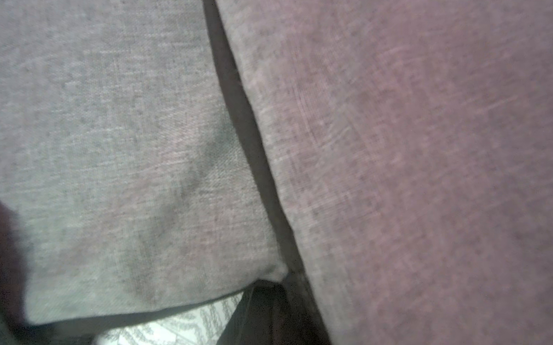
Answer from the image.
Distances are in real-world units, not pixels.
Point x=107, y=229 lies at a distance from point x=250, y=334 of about 6.1 cm.
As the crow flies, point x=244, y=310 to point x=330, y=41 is 9.3 cm.
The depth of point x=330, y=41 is 8.3 cm.
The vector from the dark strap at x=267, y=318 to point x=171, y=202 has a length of 4.9 cm.
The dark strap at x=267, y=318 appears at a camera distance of 7.7 cm.
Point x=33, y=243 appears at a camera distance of 8.5 cm.
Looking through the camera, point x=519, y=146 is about 8.4 cm away.
